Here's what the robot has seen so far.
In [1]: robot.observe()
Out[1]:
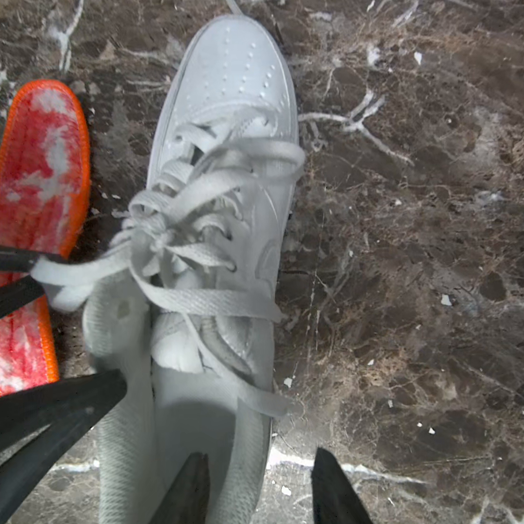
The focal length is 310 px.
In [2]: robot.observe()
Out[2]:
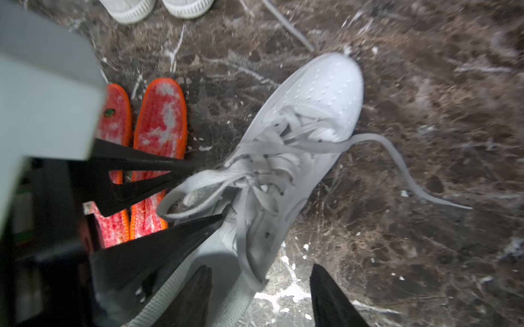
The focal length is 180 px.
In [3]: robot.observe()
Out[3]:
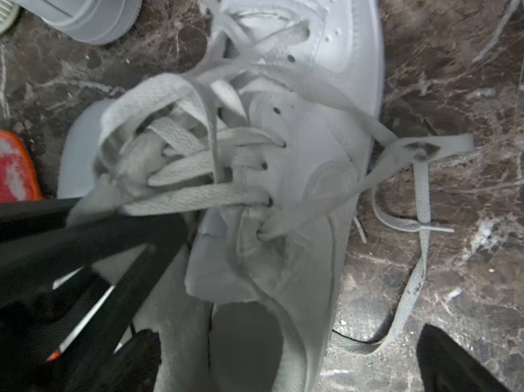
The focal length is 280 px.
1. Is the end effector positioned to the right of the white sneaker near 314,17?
No.
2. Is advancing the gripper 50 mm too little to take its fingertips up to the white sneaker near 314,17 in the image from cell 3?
Yes.
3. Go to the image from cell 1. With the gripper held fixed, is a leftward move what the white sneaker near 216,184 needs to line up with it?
No.
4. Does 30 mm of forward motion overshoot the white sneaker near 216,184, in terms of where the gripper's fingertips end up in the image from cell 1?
No.
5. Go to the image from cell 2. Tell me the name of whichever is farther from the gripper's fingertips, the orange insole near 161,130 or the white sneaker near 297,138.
The orange insole.
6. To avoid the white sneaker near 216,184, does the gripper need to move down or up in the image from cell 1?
Down.
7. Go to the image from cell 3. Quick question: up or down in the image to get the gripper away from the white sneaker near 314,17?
Down.
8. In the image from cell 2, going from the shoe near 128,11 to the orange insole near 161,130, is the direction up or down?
Down.
